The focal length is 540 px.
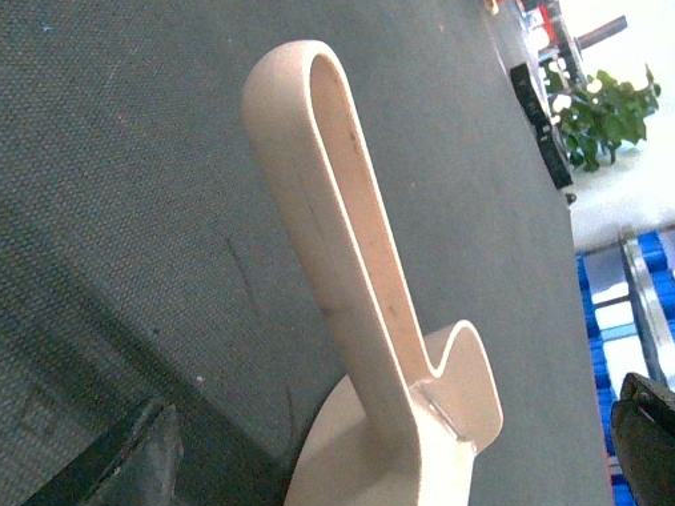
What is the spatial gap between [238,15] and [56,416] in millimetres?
222

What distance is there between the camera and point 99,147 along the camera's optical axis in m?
0.179

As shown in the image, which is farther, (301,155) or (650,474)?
(301,155)

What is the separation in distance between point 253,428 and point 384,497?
57 mm

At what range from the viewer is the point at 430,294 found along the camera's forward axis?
0.398 m

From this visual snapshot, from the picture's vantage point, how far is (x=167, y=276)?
0.610ft

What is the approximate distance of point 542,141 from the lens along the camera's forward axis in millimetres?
1312

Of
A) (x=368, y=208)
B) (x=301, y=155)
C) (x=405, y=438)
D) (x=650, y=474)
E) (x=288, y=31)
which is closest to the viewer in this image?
(x=650, y=474)

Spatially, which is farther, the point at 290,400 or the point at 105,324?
the point at 290,400

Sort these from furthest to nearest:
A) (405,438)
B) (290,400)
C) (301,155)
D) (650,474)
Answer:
(290,400)
(405,438)
(301,155)
(650,474)

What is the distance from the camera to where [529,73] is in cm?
124.8

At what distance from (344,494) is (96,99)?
161 mm

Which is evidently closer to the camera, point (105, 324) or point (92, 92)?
point (105, 324)

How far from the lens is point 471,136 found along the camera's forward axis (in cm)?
69.6

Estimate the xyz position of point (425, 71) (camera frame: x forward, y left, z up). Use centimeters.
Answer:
(59.3, -9.7, 19.9)

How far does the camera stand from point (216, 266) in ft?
0.684

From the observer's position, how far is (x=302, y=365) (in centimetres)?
23.5

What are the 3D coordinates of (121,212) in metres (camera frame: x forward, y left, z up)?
(0.178, 0.071, 0.013)

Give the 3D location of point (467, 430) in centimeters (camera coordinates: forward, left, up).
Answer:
(32.9, -8.2, -11.2)

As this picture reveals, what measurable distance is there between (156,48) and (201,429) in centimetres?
15.0

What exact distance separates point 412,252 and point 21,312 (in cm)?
28.7

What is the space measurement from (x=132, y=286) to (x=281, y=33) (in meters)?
0.207

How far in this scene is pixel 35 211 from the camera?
153mm
